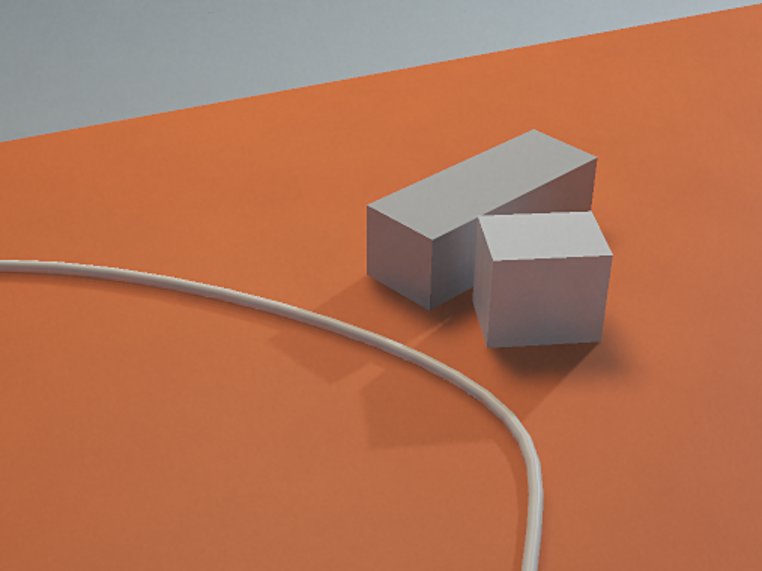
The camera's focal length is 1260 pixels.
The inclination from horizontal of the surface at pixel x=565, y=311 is 90°.
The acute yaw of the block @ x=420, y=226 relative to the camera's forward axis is 46°.
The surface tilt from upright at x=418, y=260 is 0°.
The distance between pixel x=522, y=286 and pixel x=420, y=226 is 5.5 cm.
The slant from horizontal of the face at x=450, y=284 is 90°.
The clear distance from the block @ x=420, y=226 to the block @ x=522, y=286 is 0.8 cm.
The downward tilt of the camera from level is 33°.
